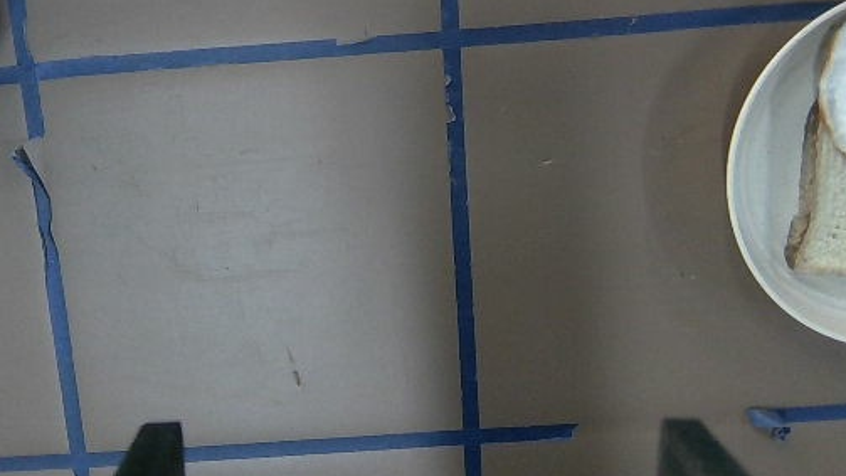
- Starting from the current fingertip position, how should the arm move in the gripper frame to reach the plate at (762, 175) in inches?
- right 8.5 inches, up 0.7 inches, forward 11.2 inches
